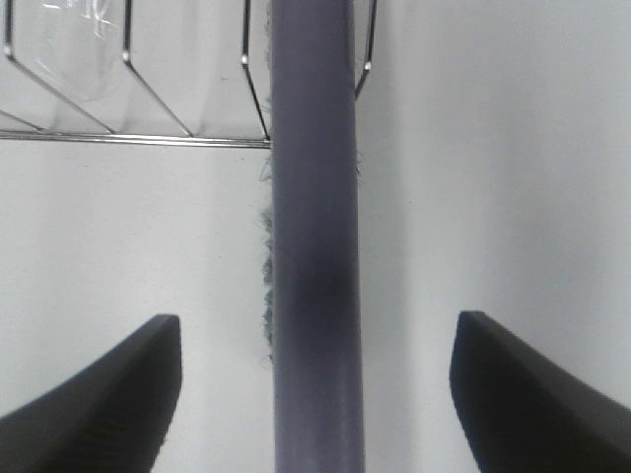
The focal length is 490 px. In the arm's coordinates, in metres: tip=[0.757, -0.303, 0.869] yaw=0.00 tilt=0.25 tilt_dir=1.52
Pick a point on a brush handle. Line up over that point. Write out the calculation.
Brush handle: pixel (318, 409)
Going straight down, the gripper lands at: (311, 297)
Error right in the picture ≈ 0.003 m
Error up in the picture ≈ -0.035 m
Picture right, in the arm's axes = (cos(yaw), sin(yaw)) = (cos(0.00), sin(0.00)) = (1.000, 0.000)
Picture up, in the arm's axes = (-sin(yaw), cos(yaw)) = (0.000, 1.000)
Move = error right · picture right + error up · picture up = 0.003 · (1.000, 0.000) + (-0.035) · (0.000, 1.000) = (0.003, -0.035) m
Target = tip + move = (0.757, -0.303) + (0.003, -0.035) = (0.760, -0.338) m
Distance to move = √(0.003² + (-0.035)²) = 0.035 m
Already lined up (within 0.02 m)? 0.035 ≥ 0.02, so no
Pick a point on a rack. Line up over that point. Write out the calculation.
Rack: pixel (37, 133)
Going straight down, the gripper lands at: (311, 297)
Error right in the picture ≈ -0.146 m
Error up in the picture ≈ 0.060 m
Picture right, in the arm's axes = (cos(yaw), sin(yaw)) = (cos(0.00), sin(0.00)) = (1.000, 0.000)
Picture up, in the arm's axes = (-sin(yaw), cos(yaw)) = (0.000, 1.000)
Move = error right · picture right + error up · picture up = -0.146 · (1.000, 0.000) + 0.060 · (0.000, 1.000) = (-0.146, 0.060) m
Target = tip + move = (0.757, -0.303) + (-0.146, 0.060) = (0.611, -0.243) m
Distance to move = √((-0.146)² + 0.060²) = 0.158 m
Already lined up (within 0.02 m)? 0.158 ≥ 0.02, so no
